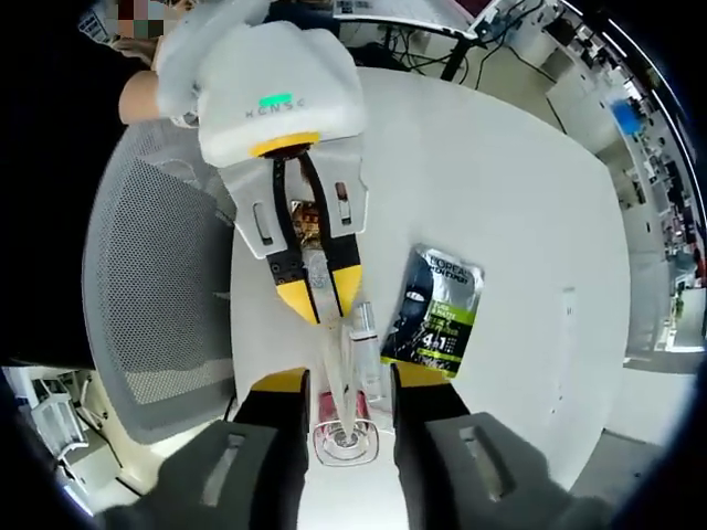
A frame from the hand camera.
### From the camera's point of view, which is nearer: the point at (260,150) or the table seen at (519,210)?
That's the point at (260,150).

### Need depth of the point at (461,194) from the camera.
It's roughly 31.0 centimeters from the lens.

### What depth would a depth sensor at the camera report for the sachet seen at (431,315)?
It's roughly 28.0 centimeters from the lens.

### Now find how far the table seen at (519,210) is from the sachet seen at (431,315).
Estimated: 24.9 centimeters.

